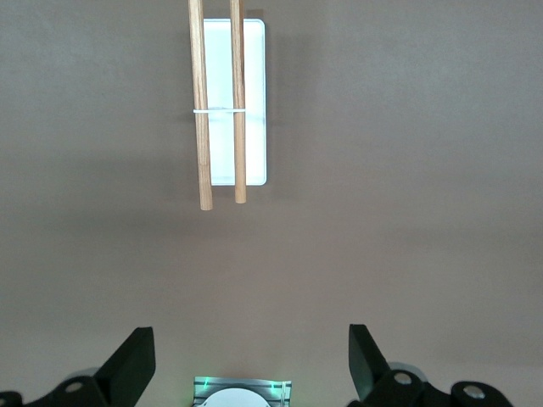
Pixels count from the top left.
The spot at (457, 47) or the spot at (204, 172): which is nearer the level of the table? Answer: The spot at (457, 47).
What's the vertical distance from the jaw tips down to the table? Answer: 0.381 m.
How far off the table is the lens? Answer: 0.520 m.
